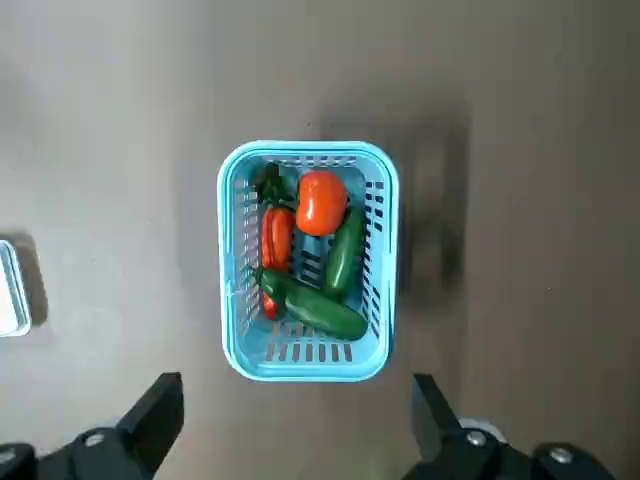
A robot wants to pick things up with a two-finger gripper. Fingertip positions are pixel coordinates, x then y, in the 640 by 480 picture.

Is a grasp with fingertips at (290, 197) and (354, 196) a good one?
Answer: No

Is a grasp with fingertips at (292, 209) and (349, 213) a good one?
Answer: Yes

